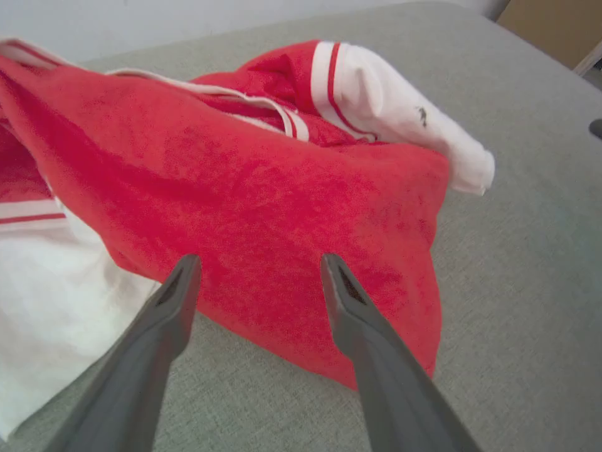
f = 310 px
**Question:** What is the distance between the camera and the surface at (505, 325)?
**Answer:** 8 in

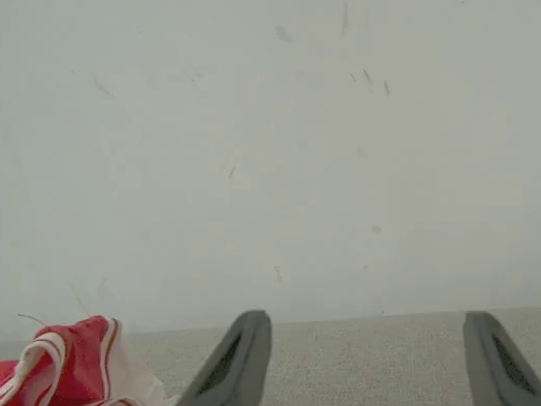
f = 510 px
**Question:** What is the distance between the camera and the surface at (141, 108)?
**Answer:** 23 in

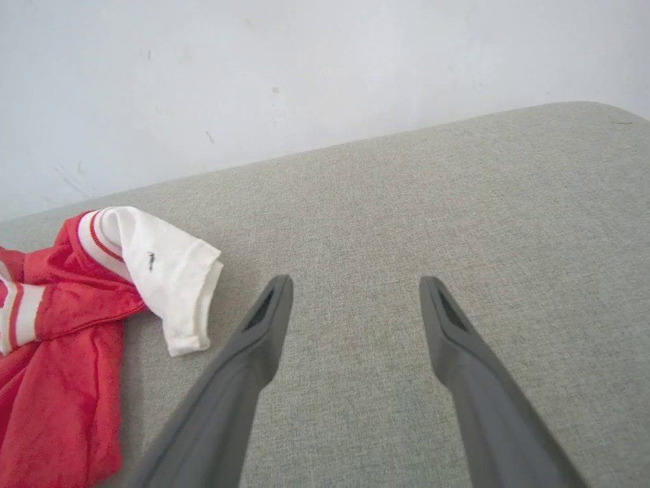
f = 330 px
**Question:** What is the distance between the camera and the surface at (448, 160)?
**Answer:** 13 in

